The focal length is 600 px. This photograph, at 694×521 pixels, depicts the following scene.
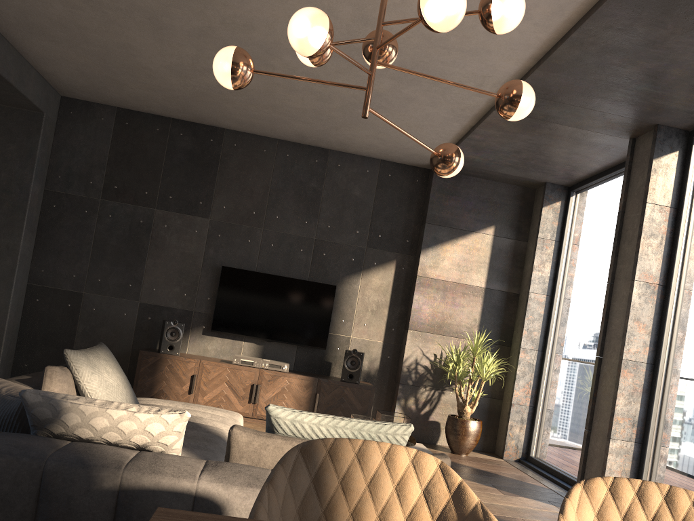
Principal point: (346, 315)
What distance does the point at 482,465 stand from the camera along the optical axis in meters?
5.86

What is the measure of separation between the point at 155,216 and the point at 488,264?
3.71m

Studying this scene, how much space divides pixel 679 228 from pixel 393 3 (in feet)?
8.81

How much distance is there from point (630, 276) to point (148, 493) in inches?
161

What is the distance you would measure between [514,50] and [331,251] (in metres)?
3.23

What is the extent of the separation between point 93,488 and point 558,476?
4921mm

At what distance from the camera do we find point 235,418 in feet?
13.7

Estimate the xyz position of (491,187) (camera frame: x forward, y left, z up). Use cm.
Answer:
(671, -162, 143)

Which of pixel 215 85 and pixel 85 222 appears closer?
pixel 215 85

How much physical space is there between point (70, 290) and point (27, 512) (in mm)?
5224

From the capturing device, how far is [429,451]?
14.1 feet

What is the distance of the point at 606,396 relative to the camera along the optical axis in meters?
4.68

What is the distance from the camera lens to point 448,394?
6.64m

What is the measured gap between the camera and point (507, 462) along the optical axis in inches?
246

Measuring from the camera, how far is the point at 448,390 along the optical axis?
6639mm

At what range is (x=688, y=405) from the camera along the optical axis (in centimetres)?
413

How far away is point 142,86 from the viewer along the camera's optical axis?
5.71 m

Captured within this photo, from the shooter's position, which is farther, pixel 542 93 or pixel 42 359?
pixel 42 359

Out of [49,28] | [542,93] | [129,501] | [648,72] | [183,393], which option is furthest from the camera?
[183,393]

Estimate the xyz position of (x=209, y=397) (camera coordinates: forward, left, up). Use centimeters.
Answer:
(602, 138, -82)

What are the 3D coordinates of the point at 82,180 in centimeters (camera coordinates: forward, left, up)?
(641, 283, 144)

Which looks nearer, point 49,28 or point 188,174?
point 49,28

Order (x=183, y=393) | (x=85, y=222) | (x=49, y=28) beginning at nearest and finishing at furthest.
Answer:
(x=49, y=28)
(x=183, y=393)
(x=85, y=222)
